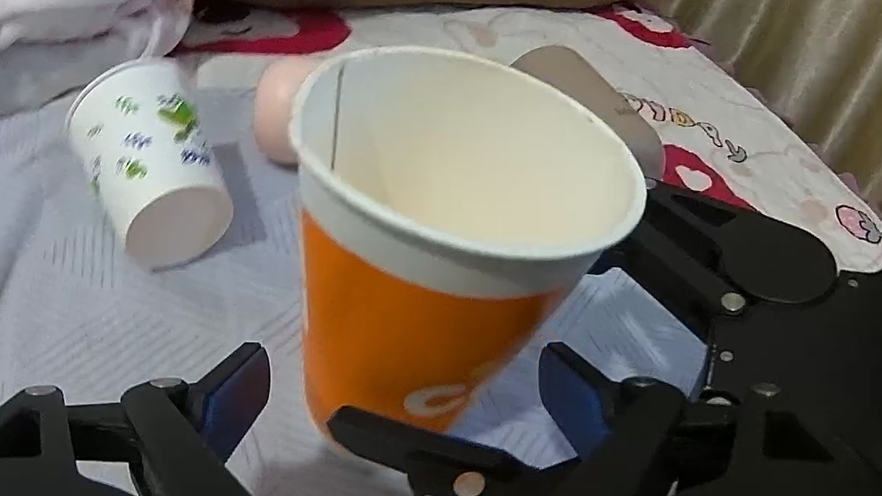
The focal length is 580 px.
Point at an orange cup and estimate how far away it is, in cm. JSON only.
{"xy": [461, 193], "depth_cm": 17.1}
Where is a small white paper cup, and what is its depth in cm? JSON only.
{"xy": [132, 127], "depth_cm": 23.3}
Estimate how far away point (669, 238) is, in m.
0.183
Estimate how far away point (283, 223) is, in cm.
29.3
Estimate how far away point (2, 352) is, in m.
0.198
